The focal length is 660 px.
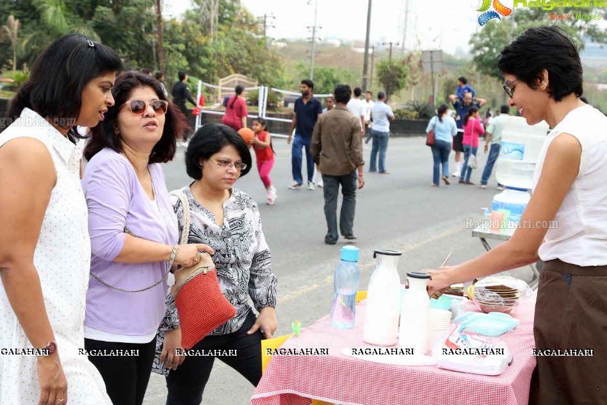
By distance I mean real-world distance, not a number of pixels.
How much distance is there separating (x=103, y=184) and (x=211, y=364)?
1.04 m

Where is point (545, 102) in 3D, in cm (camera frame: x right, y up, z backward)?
(91, 37, -250)

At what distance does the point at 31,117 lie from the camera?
201cm

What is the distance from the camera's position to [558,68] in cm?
244

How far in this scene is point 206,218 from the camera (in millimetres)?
2950

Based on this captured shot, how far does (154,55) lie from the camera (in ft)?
101

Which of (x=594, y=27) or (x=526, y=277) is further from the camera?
(x=594, y=27)

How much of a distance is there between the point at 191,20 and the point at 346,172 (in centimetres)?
4236

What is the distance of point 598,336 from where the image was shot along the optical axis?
2.34m

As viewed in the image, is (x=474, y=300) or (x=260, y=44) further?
(x=260, y=44)

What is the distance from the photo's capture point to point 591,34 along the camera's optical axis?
53.4 m

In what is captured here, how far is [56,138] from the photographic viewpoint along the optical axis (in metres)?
2.01

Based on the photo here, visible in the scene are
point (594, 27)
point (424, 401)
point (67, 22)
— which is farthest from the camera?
point (594, 27)

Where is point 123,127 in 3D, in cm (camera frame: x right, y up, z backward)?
(-70, 29, -260)

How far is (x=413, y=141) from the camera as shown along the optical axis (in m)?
30.1

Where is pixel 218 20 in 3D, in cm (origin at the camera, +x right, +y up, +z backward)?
(-663, 1414, -5163)

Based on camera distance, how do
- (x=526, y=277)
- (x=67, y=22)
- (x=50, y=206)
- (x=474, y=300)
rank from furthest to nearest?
(x=67, y=22), (x=526, y=277), (x=474, y=300), (x=50, y=206)

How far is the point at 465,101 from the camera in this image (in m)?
16.6

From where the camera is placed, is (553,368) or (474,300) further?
(474,300)

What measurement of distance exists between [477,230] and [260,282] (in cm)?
365

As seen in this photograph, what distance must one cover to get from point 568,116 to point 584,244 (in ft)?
1.51

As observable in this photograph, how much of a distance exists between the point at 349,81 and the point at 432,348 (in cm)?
6433

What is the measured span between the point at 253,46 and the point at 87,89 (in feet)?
179
